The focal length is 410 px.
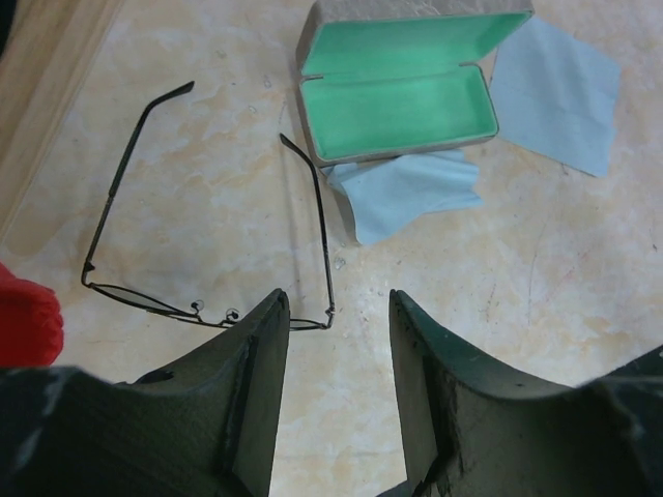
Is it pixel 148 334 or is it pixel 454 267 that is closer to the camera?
pixel 148 334

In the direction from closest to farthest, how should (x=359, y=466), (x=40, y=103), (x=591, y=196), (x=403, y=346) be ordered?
(x=403, y=346)
(x=40, y=103)
(x=359, y=466)
(x=591, y=196)

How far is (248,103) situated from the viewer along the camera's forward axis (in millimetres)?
296

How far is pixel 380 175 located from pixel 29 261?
0.238 m

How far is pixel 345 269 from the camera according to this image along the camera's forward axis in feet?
0.981

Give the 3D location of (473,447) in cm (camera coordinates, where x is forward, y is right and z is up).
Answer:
(5.9, 2.0, -2.9)

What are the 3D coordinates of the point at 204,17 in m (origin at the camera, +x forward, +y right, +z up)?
(0.297, -0.098, 0.172)

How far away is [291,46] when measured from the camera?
0.312 m

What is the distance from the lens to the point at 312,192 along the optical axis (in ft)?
0.984

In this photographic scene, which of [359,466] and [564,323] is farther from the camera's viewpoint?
[564,323]

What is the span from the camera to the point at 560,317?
0.344 meters

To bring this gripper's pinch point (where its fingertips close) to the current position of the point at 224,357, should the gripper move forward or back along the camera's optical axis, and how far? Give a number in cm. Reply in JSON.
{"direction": "back", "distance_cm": 6.3}

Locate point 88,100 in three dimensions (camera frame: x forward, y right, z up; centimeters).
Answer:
(26.7, -16.6, 9.9)

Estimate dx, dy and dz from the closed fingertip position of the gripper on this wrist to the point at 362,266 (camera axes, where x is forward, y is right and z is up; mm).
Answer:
(153, 18, 6)

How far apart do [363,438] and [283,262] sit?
13.7 cm

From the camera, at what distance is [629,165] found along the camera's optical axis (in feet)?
1.280

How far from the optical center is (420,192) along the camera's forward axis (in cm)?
31.2

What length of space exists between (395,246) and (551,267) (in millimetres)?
147

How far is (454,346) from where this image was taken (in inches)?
3.64

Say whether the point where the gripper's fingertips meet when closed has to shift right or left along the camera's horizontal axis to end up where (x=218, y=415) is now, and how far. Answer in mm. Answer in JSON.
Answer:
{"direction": "left", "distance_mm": 21}

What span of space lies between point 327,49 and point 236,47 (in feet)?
0.259

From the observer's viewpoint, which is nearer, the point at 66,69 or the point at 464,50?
the point at 66,69

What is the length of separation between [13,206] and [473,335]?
1.081 ft

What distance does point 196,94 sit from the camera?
0.287m

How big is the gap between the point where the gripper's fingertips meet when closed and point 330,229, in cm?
15.5

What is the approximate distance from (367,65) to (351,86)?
21mm

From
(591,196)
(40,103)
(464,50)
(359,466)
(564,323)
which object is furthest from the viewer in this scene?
(591,196)
